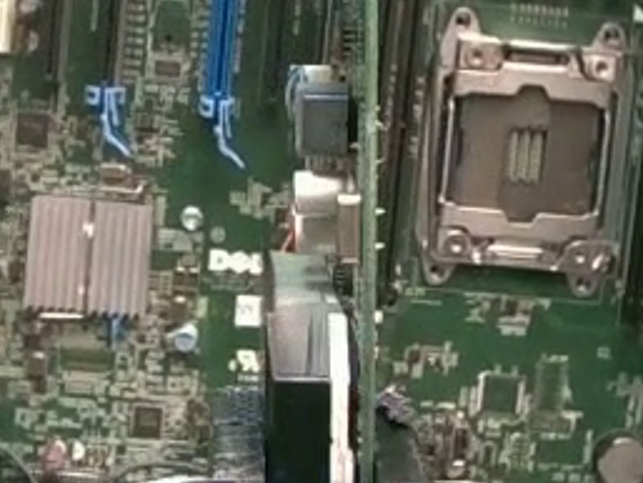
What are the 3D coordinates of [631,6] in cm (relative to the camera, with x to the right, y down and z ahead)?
(11.5, -8.8, 36.4)

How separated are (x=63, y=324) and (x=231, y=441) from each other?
24.8 cm

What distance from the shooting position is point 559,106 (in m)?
0.367

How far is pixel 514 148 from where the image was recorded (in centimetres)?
36.9

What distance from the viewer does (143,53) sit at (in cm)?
35.4

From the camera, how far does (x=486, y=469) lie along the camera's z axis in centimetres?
39.3

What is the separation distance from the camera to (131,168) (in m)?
0.361

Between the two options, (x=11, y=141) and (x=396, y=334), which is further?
(x=396, y=334)

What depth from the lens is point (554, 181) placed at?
0.372 meters

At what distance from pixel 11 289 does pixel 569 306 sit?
0.687 feet

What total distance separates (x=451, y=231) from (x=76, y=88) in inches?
5.81

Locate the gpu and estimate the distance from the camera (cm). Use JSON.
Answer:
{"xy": [306, 469], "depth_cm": 12.5}

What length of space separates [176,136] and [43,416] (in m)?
0.117

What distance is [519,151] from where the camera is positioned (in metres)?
0.369

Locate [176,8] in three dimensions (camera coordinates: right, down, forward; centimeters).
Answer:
(-5.3, -8.5, 35.2)

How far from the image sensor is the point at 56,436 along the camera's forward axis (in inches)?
14.89

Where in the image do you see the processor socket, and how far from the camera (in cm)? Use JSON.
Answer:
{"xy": [519, 146], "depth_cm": 36.9}
